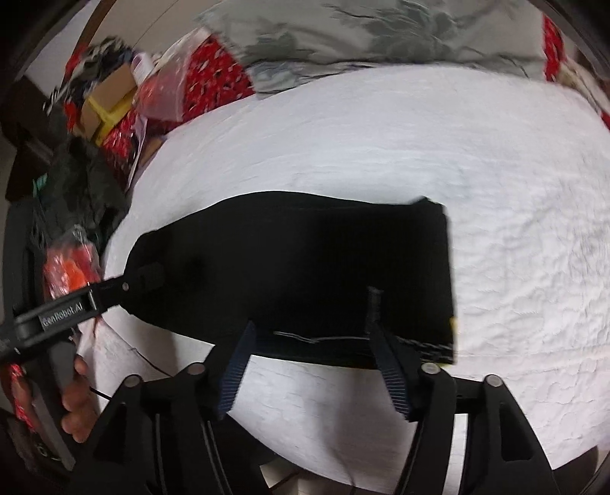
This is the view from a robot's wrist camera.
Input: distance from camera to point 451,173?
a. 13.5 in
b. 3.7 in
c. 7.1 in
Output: c
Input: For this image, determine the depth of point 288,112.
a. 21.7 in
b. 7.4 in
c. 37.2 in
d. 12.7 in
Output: d
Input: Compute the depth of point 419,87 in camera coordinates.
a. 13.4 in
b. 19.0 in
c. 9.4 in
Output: c
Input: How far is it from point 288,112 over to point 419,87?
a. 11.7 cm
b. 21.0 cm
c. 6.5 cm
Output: b
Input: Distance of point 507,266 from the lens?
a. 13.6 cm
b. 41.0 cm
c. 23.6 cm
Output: a
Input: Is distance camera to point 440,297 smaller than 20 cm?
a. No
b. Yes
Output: b
